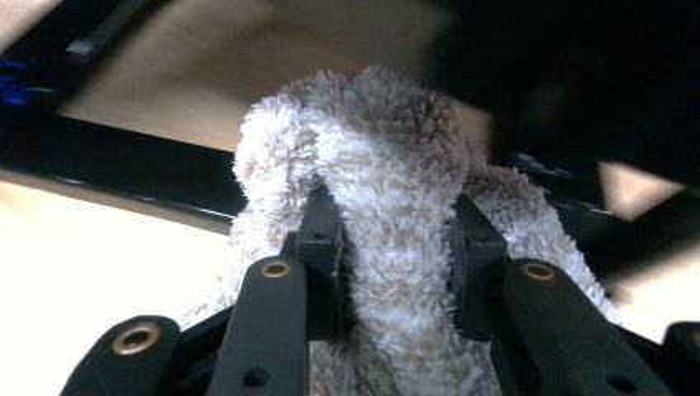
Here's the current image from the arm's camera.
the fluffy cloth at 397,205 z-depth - 8.9 cm
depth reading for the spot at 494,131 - 16.1 cm
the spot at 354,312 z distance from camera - 8.4 cm
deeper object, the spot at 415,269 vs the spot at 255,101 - The spot at 255,101
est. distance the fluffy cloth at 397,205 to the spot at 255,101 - 10.7 cm
